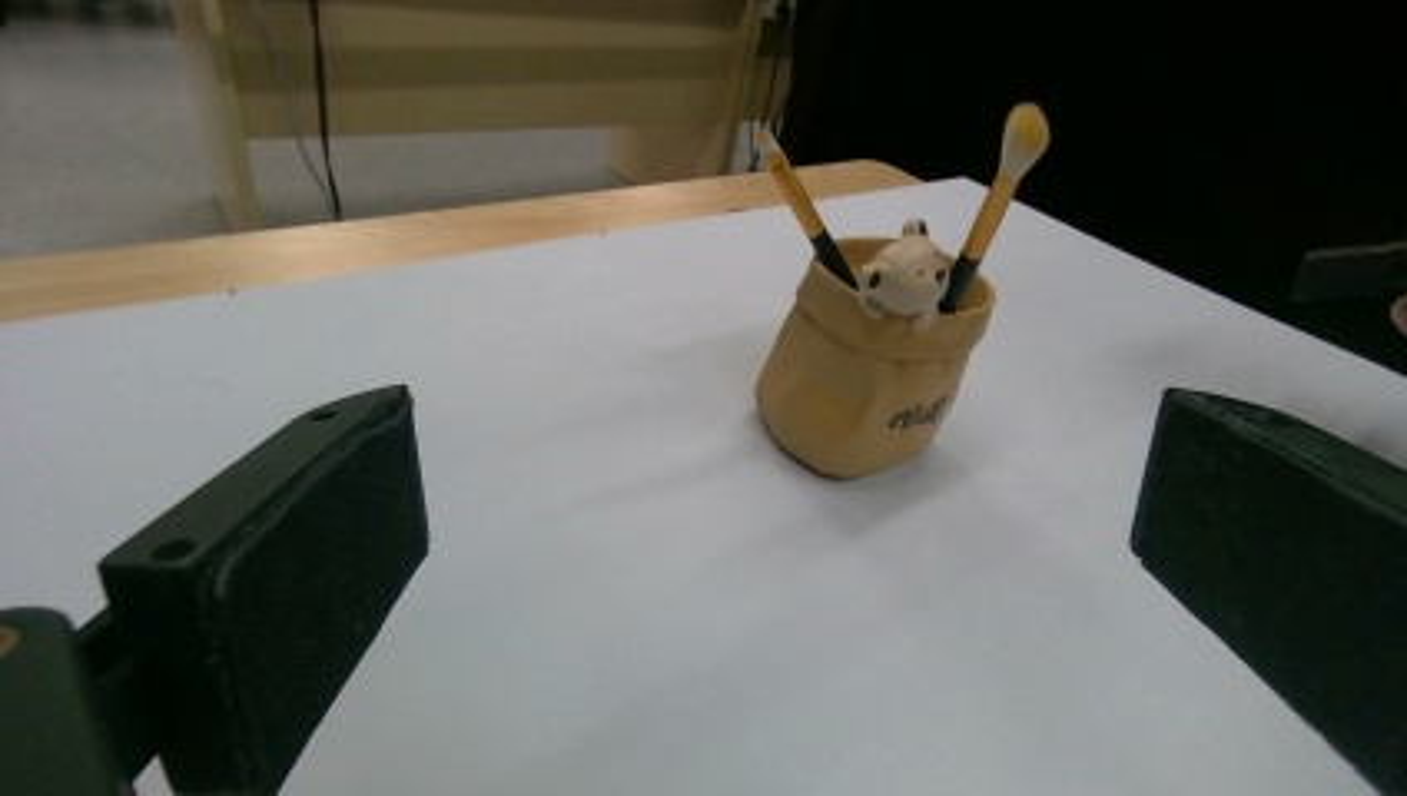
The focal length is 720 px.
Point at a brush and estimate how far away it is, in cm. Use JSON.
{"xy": [1027, 131], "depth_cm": 19.4}
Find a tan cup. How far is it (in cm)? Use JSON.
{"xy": [857, 383], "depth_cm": 26.8}
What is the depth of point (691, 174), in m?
2.103
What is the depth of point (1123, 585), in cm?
27.5
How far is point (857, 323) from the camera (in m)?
0.258
